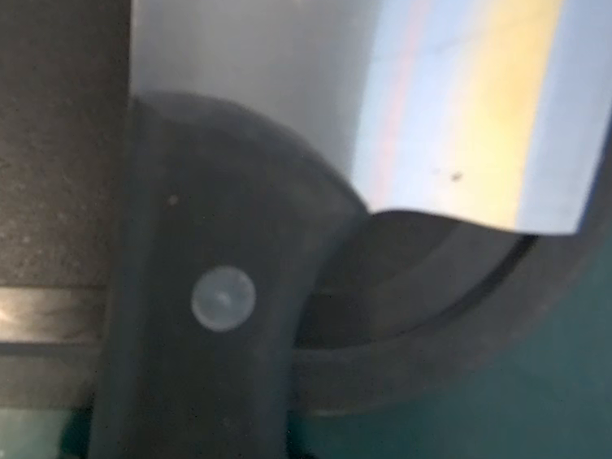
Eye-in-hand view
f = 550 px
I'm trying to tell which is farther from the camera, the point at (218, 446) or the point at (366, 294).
The point at (366, 294)
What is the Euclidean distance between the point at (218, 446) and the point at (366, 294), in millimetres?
33 millimetres
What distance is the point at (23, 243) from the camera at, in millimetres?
76 millimetres
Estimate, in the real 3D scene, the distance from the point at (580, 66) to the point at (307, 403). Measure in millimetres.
61 millimetres
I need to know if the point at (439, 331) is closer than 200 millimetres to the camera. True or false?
True
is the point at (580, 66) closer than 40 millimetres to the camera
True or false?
False
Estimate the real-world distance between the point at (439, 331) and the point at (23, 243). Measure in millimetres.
67 millimetres
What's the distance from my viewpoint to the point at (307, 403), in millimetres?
95 millimetres
